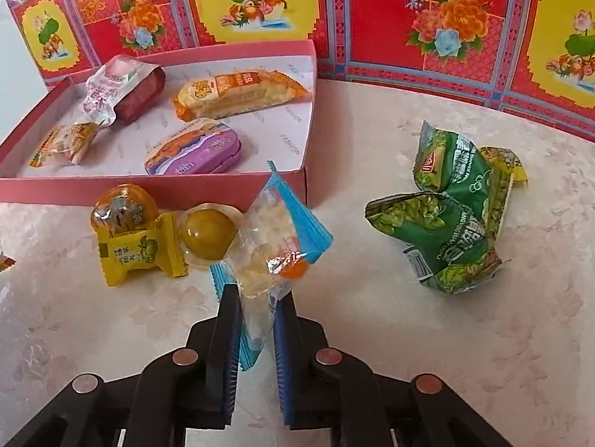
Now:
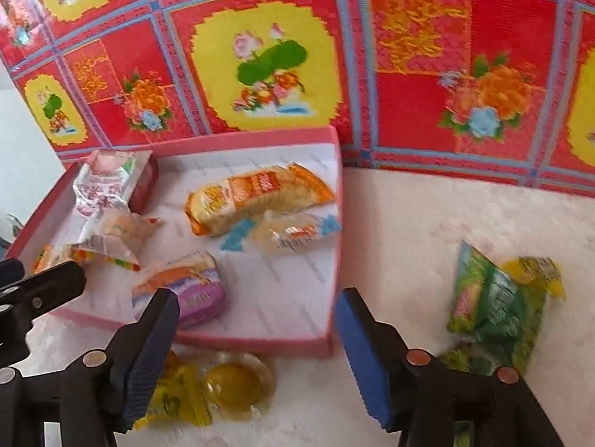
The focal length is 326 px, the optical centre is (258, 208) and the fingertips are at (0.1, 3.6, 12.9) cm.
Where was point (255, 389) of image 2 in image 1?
[231, 233]
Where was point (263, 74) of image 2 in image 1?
out of view
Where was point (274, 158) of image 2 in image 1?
[256, 66]
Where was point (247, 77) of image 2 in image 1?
out of view
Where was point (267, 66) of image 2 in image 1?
out of view
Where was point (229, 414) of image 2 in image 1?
[205, 262]
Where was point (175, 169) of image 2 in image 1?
[163, 79]
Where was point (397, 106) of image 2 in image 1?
[369, 24]
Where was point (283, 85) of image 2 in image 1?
[268, 2]
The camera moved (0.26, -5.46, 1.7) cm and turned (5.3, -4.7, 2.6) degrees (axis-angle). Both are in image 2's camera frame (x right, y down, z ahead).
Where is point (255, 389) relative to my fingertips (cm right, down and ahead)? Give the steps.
Same point in image 1: (231, 233)
Lens distortion: too large to triangulate
Estimated depth ≈ 12.9 cm
Right of the camera ≈ -0.2 cm
Down from the camera ≈ 8.1 cm
From the fingertips = (right, down, depth) - fingertips = (-0.2, 8.1, 12.9) - (0.1, 3.6, 12.9) = (-0.3, 4.5, 0.0) cm
Would the fingertips close on that exact spot? no
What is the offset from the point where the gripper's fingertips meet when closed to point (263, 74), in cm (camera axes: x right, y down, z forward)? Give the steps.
Same point in image 1: out of view, so can't triangulate
Estimated depth ≈ 20.8 cm
Right of the camera ≈ 0.3 cm
Down from the camera ≈ -9.1 cm
From the fingertips = (right, down, depth) - fingertips = (0.3, -9.1, 20.8) - (0.1, 3.6, 12.9) = (0.2, -12.7, 7.9) cm
Would the fingertips close on that exact spot? no
